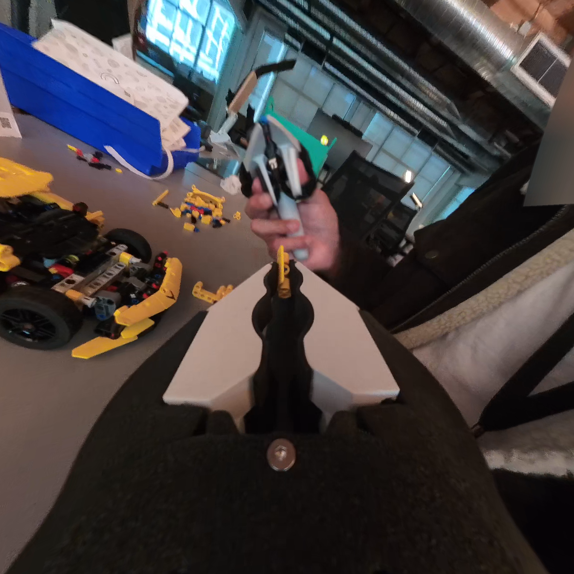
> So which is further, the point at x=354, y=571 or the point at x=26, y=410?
The point at x=26, y=410
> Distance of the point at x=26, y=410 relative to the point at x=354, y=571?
18.1 centimeters
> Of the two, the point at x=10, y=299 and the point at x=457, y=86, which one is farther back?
The point at x=457, y=86
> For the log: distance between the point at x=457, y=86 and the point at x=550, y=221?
578.1 centimeters
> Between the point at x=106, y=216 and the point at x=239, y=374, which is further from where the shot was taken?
The point at x=106, y=216
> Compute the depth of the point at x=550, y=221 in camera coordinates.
20.7 centimeters
